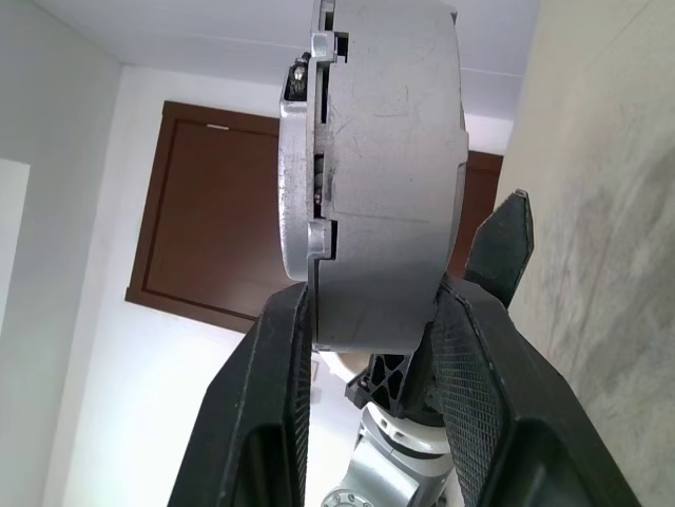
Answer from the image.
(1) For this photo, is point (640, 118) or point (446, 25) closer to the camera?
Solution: Point (446, 25)
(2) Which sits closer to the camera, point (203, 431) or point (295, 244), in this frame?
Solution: Point (203, 431)
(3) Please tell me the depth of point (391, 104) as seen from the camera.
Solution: 8.4 cm
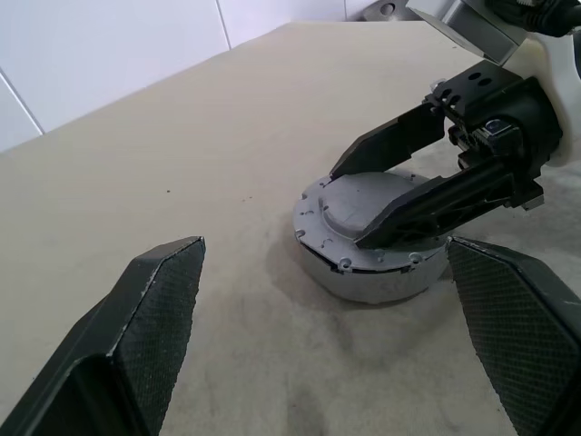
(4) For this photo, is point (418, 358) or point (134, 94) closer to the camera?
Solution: Point (418, 358)
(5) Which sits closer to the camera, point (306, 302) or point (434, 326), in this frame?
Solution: Point (434, 326)
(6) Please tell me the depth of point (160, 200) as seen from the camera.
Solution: 31.1 cm
